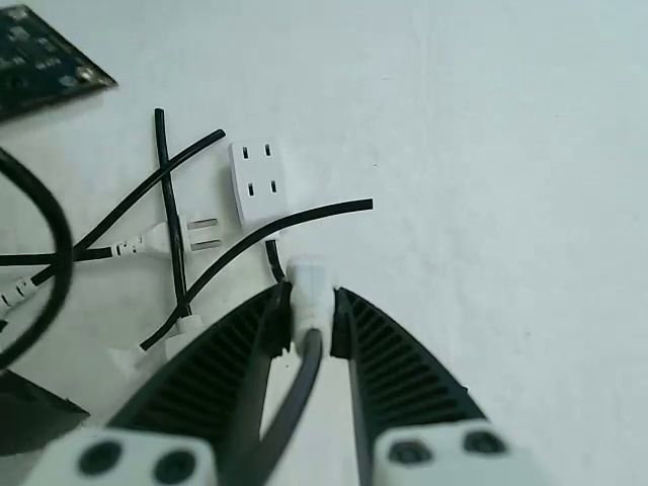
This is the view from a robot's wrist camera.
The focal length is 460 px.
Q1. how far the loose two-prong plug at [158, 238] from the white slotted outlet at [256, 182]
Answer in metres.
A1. 0.061 meters

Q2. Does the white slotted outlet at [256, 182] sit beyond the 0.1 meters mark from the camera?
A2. yes

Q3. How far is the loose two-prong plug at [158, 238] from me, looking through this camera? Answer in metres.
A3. 0.248 meters

